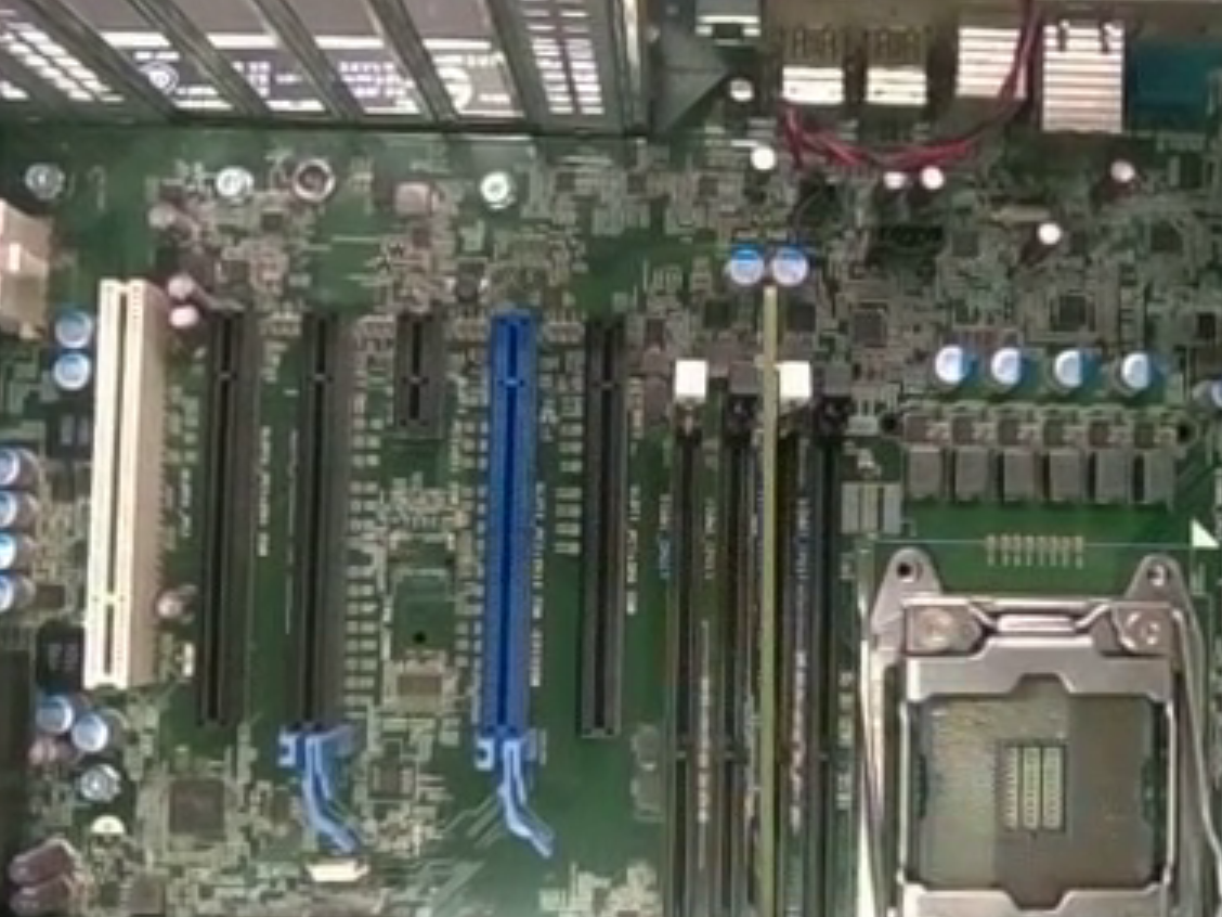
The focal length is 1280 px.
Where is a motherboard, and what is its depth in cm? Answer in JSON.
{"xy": [550, 557], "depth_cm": 28.1}
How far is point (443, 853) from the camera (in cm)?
27.7
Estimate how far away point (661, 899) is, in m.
0.278
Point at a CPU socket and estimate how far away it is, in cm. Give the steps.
Pixel: (1041, 821)
Opposite edges: (867, 784), (1211, 789)
Span in the image = sqrt((1211 - 867)^2 + (789 - 784)^2) = 344 px
Physical span ≈ 7.6 cm
Distance from the camera = focal length * physical span / span in the image = 1280 * 7.6 / 344 = 28.3 cm
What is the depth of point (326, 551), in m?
0.279
